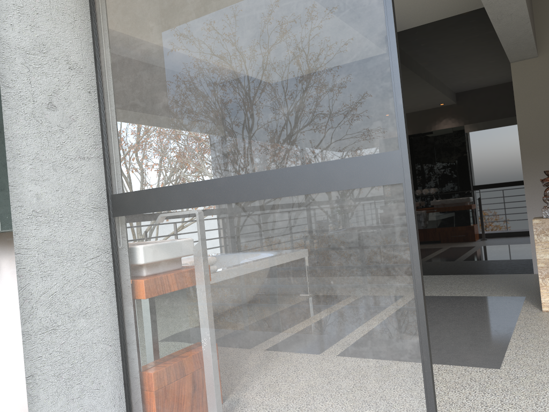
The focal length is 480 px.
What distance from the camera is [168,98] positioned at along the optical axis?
3.66m

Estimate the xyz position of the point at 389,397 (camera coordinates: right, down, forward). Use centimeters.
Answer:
(74, 125, 305)

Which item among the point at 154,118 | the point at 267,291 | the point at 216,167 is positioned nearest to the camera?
the point at 267,291

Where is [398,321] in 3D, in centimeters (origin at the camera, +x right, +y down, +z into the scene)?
(66, 64, 254)

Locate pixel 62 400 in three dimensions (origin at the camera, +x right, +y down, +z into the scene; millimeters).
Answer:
(-773, 726, 1732)

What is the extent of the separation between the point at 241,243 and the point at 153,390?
54.5 inches

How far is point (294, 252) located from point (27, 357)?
104cm

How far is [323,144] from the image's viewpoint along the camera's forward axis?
2.53m

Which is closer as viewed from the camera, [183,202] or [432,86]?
[183,202]

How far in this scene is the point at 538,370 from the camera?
8.00ft

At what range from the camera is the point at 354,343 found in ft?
8.17

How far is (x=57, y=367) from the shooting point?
1.73 metres

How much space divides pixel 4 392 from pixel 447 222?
470 cm

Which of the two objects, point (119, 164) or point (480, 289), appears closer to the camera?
point (119, 164)

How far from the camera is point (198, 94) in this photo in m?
3.64

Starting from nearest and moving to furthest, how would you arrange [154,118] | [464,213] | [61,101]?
[61,101]
[154,118]
[464,213]

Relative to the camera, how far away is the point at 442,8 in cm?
525

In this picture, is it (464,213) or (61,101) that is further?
(464,213)

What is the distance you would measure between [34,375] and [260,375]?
1.01 m

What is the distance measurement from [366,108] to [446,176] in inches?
106

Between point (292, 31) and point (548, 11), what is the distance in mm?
3046

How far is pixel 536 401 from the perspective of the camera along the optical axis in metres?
2.10

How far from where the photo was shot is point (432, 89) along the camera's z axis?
5.66 m
